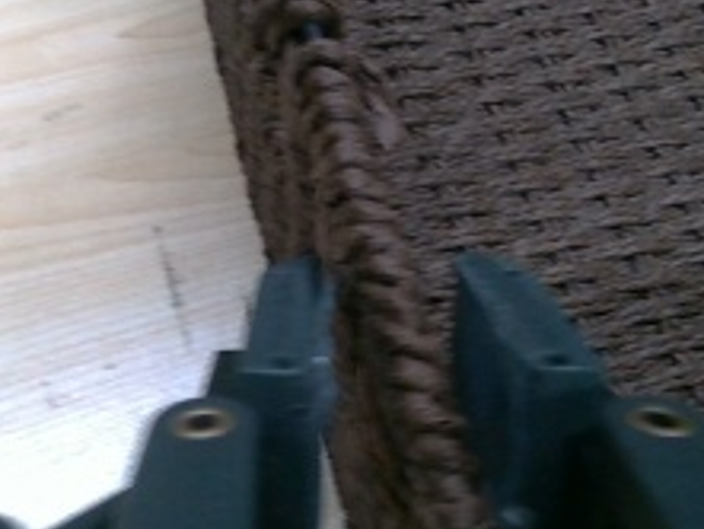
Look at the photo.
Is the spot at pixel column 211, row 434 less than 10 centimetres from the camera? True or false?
True.
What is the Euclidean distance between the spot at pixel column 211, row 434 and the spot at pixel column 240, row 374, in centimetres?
Approximately 0.9 centimetres.
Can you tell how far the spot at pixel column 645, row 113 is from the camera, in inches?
Approximately 9.3 inches.
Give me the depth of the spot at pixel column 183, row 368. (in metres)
Approximately 0.204 metres.
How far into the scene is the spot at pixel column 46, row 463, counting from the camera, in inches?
Approximately 7.4 inches.
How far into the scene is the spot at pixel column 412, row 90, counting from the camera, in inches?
Approximately 9.1 inches.
